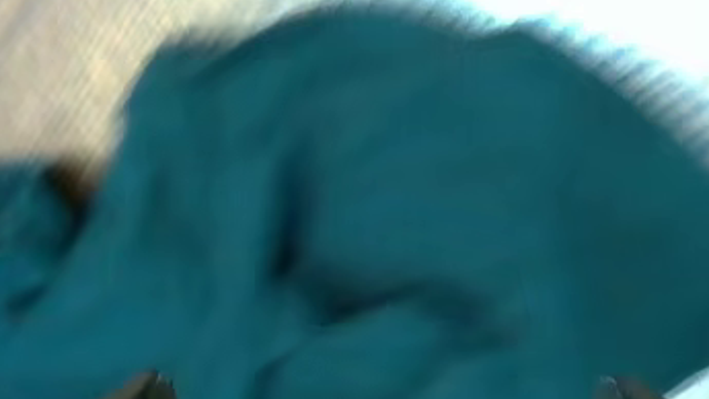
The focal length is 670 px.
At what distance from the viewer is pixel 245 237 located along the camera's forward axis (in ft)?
1.005

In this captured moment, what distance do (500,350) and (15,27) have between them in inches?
11.65

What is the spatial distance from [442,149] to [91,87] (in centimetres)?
18.8

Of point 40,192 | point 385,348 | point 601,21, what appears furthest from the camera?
point 40,192

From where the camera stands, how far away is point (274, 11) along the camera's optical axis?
0.947 feet

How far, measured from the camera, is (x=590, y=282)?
0.835ft

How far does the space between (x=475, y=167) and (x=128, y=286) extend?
0.617ft

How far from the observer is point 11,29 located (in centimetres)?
35.7

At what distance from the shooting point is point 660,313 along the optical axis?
0.247 m

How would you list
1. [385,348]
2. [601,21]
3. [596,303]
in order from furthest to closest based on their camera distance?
[385,348], [596,303], [601,21]

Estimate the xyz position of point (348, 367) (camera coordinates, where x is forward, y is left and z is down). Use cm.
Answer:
(30.2, 0.2, 7.4)

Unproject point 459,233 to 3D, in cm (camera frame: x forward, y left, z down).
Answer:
(27.3, -4.3, 1.4)

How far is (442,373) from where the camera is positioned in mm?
284

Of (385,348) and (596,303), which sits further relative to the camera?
(385,348)

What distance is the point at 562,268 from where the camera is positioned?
0.846 ft

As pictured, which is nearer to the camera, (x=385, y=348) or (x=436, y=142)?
(x=436, y=142)

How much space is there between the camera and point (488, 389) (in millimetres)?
278

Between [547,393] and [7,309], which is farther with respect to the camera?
[7,309]

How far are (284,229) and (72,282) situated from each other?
0.434 feet

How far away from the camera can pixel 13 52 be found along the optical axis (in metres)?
0.359

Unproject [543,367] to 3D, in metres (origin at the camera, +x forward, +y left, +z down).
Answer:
(0.268, -0.076, 0.067)

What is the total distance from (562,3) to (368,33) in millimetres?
78
